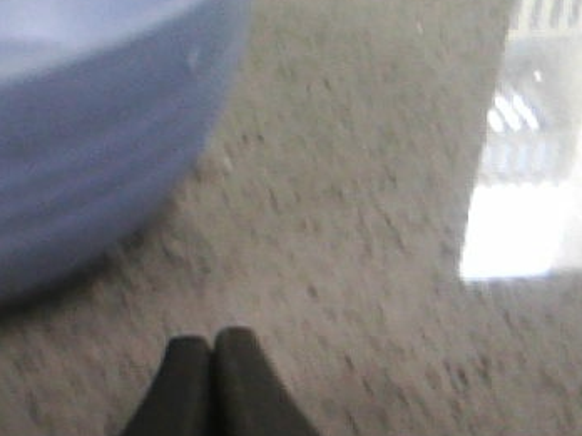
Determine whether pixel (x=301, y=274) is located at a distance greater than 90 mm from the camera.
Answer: yes
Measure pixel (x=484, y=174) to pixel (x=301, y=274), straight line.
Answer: 66 mm
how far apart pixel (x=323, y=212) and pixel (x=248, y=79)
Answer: I get 72 mm.
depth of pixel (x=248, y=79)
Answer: Close to 264 mm.
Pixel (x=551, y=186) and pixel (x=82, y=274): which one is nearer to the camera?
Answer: The nearer one is pixel (x=82, y=274).
